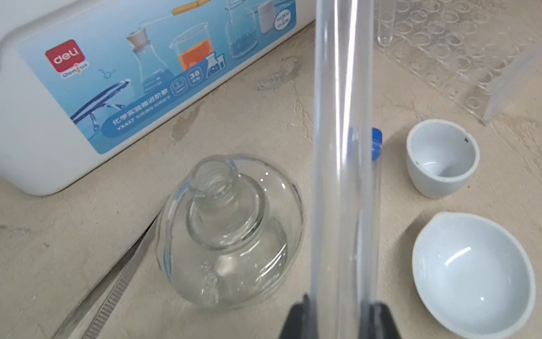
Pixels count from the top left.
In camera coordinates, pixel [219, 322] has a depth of 24.9cm.
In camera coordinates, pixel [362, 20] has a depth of 9.2cm.
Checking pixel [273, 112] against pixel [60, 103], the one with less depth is pixel [60, 103].
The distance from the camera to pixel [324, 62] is 9.4cm.
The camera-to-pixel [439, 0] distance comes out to 36.1cm.
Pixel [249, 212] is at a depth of 20.8cm.
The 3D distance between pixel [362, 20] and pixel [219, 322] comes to 19.9cm.
